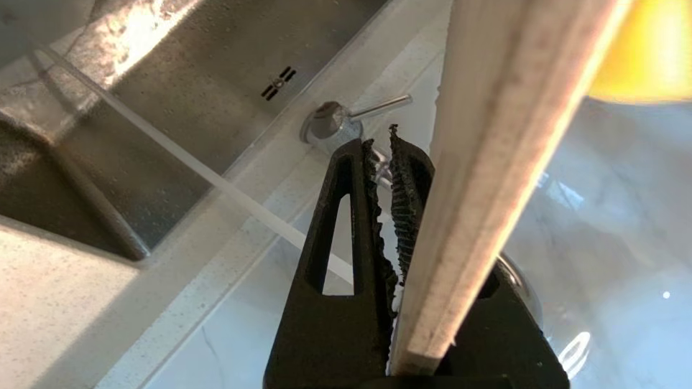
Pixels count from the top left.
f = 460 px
Prompt: Let me know the depth of the surface at (128, 43). Give it in inches. No need to be exact. Just the number.
Response: 21

Prompt: Find the distance between the surface at (264, 136) and the camera. Give it in inches. No need to be exact. Just the number.
Response: 21

Prompt: Depth to the surface at (114, 316), please. Give it in inches. No need to be exact. Just the number.
Response: 19

Prompt: How far is the surface at (114, 316) away from the surface at (150, 75)? Give it in inches. No need to be exact. Just the number.
Response: 11

Prompt: Where along the depth axis is the surface at (95, 201), counting from the camera? Give it in inches. No need to be exact. Just the number.
Response: 21

Prompt: Guess how far the surface at (63, 212) is from the lens. Give it in inches. No need to be exact. Just the number.
Response: 18

